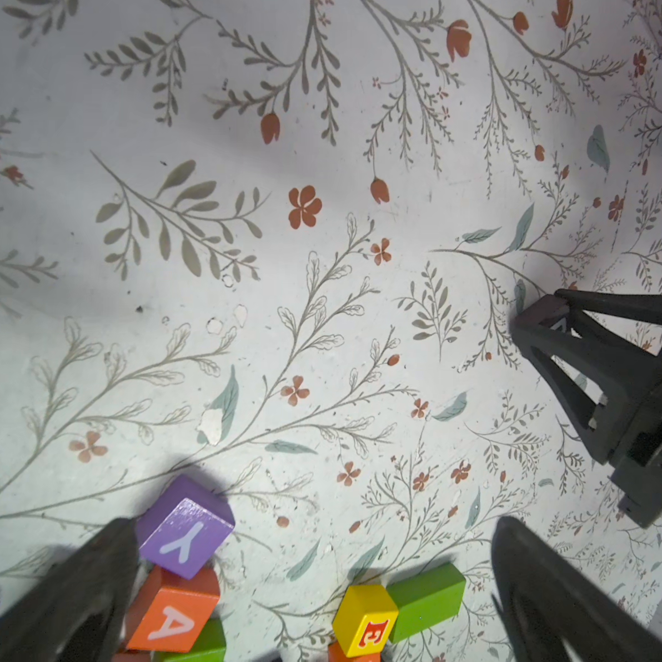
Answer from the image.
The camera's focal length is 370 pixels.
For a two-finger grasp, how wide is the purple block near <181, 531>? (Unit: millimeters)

33 mm

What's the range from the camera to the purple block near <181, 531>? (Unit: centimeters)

15.4 cm

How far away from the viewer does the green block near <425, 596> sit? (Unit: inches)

9.6 in

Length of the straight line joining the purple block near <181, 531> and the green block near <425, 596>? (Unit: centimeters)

17.8 cm

